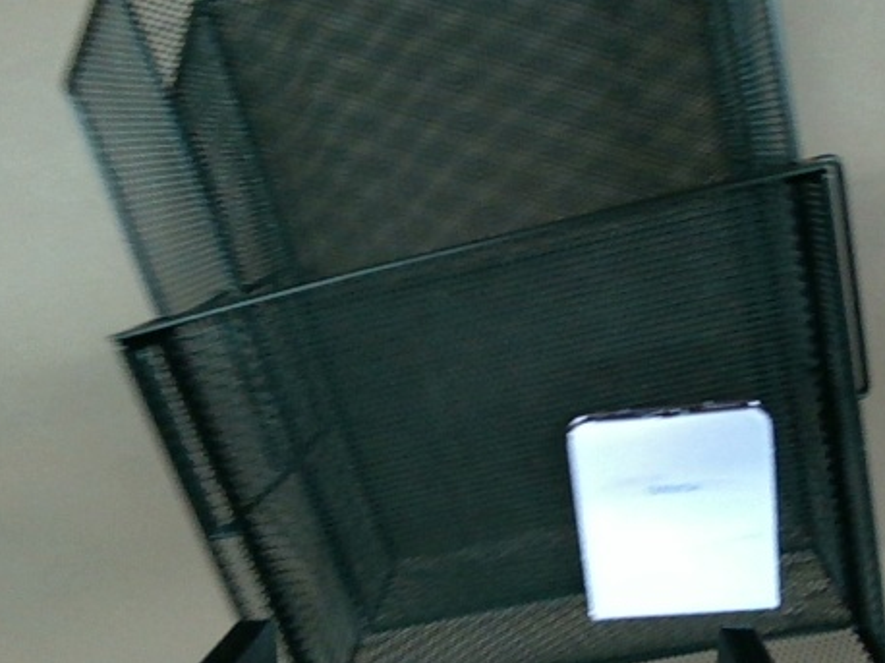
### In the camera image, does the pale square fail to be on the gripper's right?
no

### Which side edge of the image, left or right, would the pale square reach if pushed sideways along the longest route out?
left

